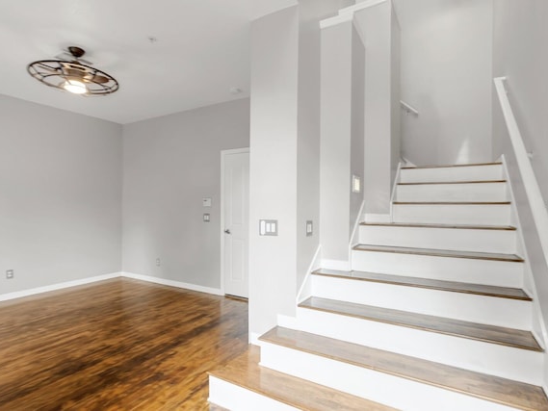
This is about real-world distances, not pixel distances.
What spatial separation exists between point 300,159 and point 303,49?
90 centimetres

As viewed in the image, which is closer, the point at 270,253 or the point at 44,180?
the point at 270,253

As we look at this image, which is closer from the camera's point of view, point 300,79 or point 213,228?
point 300,79

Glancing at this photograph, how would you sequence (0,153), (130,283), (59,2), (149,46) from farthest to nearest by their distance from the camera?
(130,283)
(0,153)
(149,46)
(59,2)

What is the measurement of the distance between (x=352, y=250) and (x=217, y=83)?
9.11 feet

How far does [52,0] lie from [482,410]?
376cm

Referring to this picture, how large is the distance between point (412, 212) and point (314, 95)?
1.50 metres

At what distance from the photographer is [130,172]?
18.6 feet

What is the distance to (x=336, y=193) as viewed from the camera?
2645 millimetres

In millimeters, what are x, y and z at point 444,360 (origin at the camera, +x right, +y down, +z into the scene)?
(964, 877, 1688)

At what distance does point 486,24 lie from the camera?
13.1 ft

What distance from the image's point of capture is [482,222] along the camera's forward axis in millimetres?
2567

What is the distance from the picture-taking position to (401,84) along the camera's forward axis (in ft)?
15.0

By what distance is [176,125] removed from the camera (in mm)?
5147

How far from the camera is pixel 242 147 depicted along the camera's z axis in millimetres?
4469

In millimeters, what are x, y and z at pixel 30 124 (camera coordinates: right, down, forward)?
(-3701, -1229, 4482)

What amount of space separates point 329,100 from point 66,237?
4763mm

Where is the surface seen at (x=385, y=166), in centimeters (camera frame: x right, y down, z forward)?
(118, -42, 316)

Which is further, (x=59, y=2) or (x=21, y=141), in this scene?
(x=21, y=141)

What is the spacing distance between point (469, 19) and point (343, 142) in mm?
3244

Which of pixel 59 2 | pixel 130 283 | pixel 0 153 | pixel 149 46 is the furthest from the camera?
pixel 130 283

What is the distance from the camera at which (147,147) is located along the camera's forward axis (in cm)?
547

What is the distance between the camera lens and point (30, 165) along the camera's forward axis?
4478 mm
